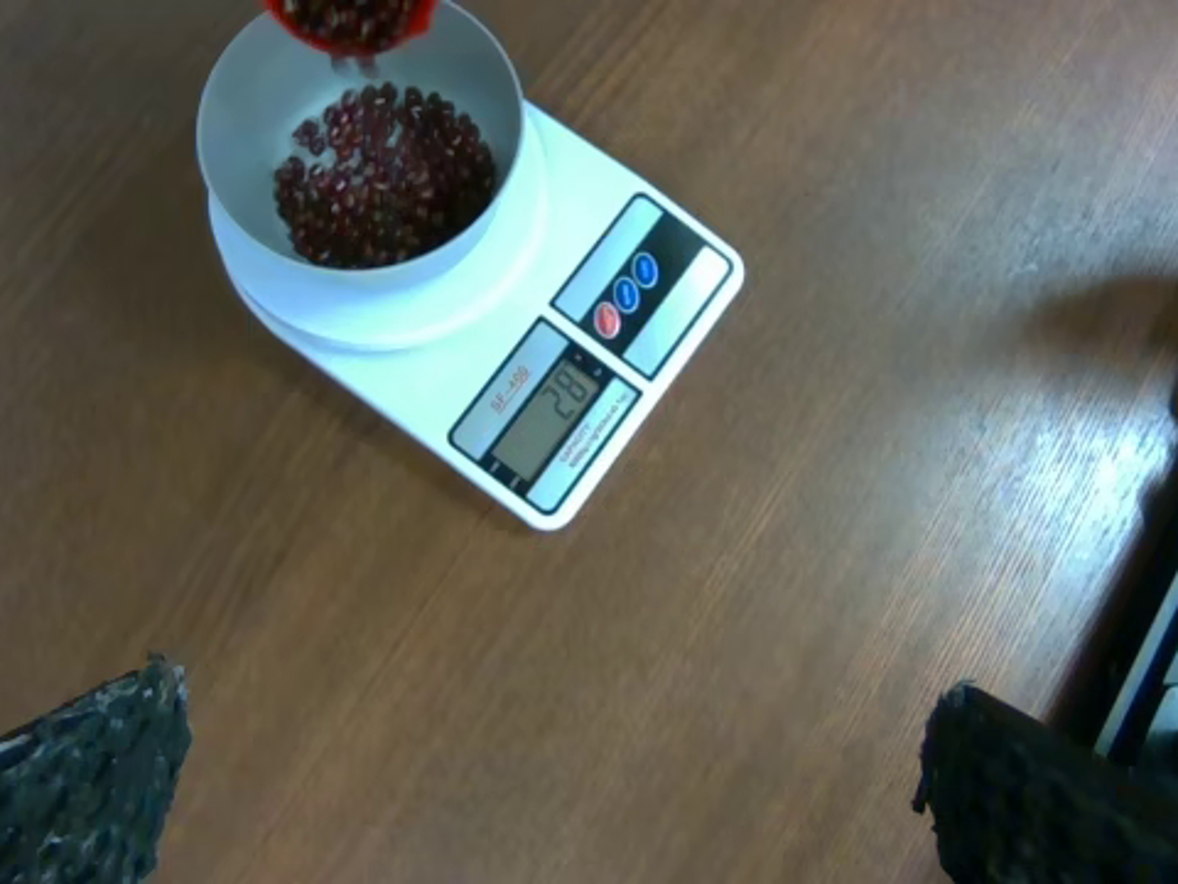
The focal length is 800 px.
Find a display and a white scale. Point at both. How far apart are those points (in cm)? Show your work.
Display: at (548, 418), depth ≈ 34.0 cm
White scale: at (521, 364), depth ≈ 34.2 cm
Gap across the image ≈ 2.6 cm
Depth gap = 34.2 − 34.0 = 0.2 cm
Distance = √(gap across the image² + depth gap²) = √(2.6² + 0.2²) = 2.6 cm
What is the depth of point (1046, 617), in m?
0.346
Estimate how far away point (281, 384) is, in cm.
36.1
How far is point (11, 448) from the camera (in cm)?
35.2
